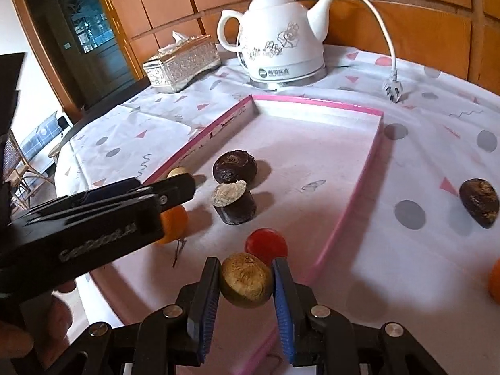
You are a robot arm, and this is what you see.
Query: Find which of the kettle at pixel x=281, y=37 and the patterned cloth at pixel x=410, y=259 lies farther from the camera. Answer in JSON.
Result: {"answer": "kettle"}
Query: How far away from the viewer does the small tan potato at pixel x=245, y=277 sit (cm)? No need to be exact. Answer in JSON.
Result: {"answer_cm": 10}
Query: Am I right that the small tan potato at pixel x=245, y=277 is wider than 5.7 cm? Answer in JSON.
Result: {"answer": false}
